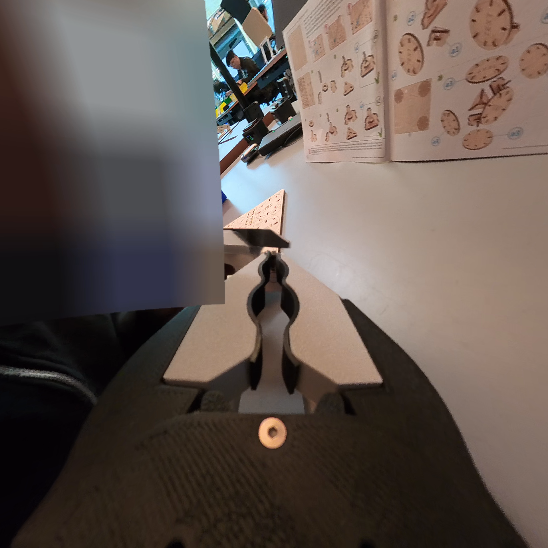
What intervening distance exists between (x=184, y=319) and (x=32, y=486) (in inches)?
9.10

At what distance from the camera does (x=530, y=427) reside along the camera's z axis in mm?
93

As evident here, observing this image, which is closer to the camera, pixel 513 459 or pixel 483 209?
pixel 513 459

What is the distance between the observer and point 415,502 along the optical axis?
0.134 feet

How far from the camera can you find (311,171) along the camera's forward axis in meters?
0.368

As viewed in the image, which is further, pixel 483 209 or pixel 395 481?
pixel 483 209

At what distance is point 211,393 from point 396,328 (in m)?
0.129

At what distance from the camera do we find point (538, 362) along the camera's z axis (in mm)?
102

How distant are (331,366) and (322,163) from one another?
35.8 centimetres

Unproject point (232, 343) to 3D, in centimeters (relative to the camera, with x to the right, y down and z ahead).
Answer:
(-1.3, 2.3, 7.5)

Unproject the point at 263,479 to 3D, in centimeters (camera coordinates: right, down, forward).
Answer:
(-0.2, 3.9, 4.3)

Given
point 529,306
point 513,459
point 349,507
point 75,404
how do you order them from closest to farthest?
point 349,507
point 513,459
point 529,306
point 75,404

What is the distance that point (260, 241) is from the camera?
0.200 metres

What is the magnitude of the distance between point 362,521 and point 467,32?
0.882 ft

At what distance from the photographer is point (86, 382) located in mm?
237

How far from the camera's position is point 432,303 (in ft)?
0.469

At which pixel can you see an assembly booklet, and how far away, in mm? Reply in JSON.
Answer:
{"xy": [444, 80], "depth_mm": 182}

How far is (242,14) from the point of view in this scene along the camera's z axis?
2100 mm
